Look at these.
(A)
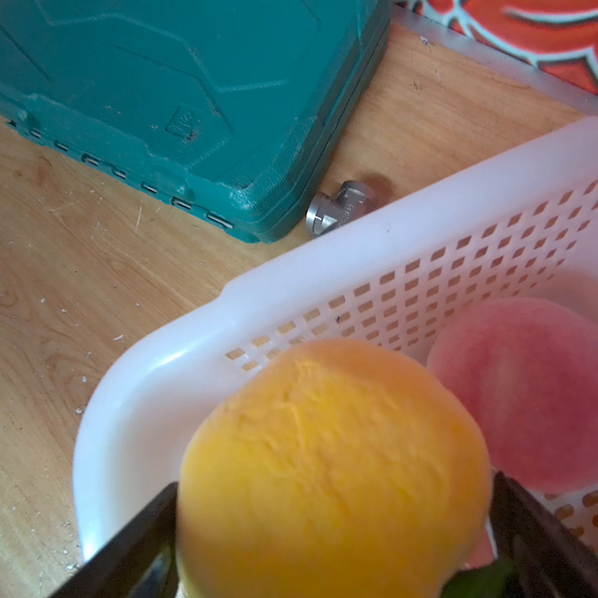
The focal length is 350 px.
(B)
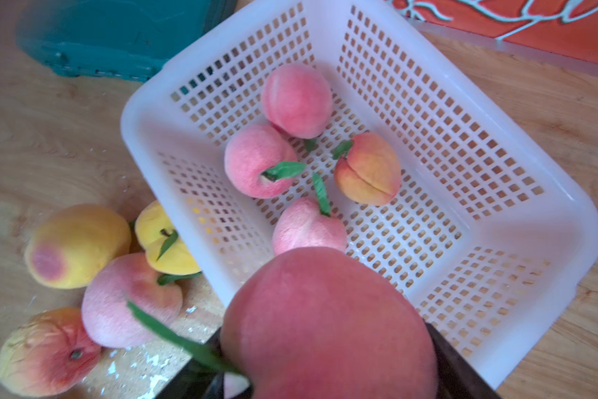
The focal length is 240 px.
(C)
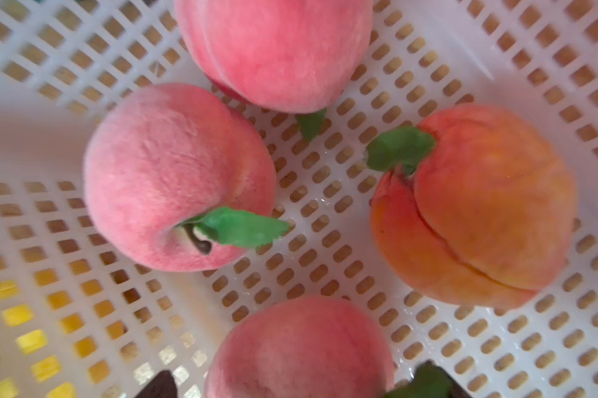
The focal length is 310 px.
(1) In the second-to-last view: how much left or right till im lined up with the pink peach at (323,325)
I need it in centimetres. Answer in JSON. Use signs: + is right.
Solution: {"right_cm": -0.1}
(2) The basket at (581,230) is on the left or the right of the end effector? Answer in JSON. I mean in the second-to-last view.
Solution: {"value": "right"}
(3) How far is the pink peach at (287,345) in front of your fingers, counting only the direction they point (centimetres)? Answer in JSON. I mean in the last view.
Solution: {"value_cm": 0.6}
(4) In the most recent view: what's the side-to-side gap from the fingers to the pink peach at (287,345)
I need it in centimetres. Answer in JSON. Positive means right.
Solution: {"right_cm": -0.5}
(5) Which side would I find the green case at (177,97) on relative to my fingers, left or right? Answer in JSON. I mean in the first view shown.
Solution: {"value": "left"}
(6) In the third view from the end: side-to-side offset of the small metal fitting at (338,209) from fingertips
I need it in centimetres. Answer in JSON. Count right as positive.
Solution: {"right_cm": -0.3}
